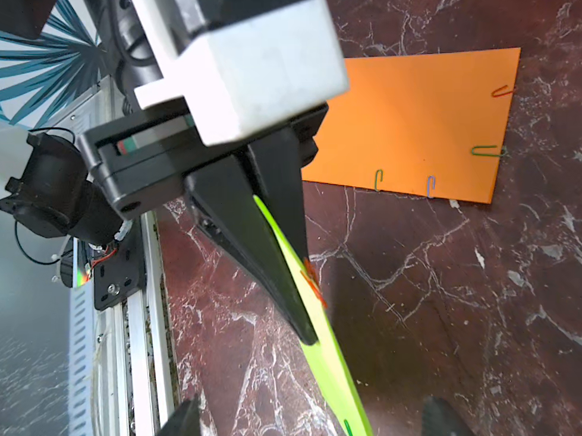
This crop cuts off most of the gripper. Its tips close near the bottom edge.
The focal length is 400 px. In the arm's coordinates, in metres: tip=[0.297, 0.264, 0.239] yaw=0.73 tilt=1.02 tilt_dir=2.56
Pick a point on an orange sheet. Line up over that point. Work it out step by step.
Orange sheet: pixel (420, 111)
Where the gripper would land: (436, 428)
Gap right in the picture ≈ 0.021 m, after correcting for the viewing angle (in raw pixels, the point is left of the landing spot)
Gap up in the picture ≈ 0.253 m
Picture right, in the arm's axes = (cos(yaw), sin(yaw)) = (cos(0.73), sin(0.73)) = (0.745, 0.667)
Picture up, in the arm's axes = (-sin(yaw), cos(yaw)) = (-0.667, 0.745)
Move = gap right * picture right + gap up * picture up = 0.021 * (0.745, 0.667) + 0.253 * (-0.667, 0.745) = (-0.153, 0.202) m
New position = tip + move = (0.297, 0.264) + (-0.153, 0.202) = (0.144, 0.466) m
Length of the move = sqrt((-0.153)^2 + 0.202^2) = 0.253 m
Lined up already (within 0.02 m)? 0.253 >= 0.02, so no
